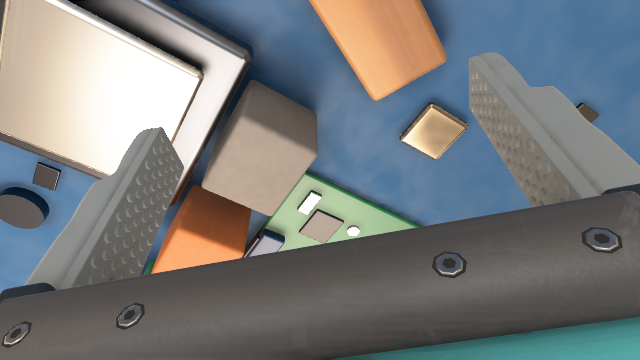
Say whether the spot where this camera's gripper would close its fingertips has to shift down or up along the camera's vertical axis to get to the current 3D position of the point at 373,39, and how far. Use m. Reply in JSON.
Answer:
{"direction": "up", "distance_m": 0.055}

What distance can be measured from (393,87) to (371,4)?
5.1cm

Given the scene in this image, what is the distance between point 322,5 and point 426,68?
0.071 meters

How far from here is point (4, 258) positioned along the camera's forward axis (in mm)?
361

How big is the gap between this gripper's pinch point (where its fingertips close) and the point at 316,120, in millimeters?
118

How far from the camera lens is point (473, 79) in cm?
13.7

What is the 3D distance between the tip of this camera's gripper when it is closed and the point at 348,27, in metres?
0.097

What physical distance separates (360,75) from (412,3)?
0.048 m

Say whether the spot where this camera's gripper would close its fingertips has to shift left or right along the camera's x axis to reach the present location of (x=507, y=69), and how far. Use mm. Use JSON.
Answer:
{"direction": "right", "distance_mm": 59}

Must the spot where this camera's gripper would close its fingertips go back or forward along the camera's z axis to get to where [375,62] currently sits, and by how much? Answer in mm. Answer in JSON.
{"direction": "forward", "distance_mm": 86}

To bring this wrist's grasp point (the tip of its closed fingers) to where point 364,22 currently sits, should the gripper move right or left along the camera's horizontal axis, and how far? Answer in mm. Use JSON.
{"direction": "right", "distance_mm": 26}

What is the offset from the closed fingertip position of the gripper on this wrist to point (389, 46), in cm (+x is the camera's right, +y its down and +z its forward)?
(4.1, -5.2, 8.0)

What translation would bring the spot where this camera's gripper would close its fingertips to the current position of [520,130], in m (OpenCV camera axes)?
(0.053, 0.011, -0.047)

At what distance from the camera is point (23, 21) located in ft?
0.682

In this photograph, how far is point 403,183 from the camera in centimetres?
31.6

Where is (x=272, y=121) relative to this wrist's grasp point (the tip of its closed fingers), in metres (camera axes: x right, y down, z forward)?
(-0.025, -0.010, 0.084)

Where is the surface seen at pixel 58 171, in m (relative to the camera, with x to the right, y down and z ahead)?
(-0.192, -0.006, 0.300)

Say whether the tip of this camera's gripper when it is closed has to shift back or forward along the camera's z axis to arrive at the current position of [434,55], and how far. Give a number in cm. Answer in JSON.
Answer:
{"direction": "forward", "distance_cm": 8.4}

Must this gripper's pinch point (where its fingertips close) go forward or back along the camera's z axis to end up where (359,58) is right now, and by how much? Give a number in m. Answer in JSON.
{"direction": "forward", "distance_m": 0.084}

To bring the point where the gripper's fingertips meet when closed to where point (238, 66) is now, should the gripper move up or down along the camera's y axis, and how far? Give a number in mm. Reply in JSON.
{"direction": "up", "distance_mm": 42}
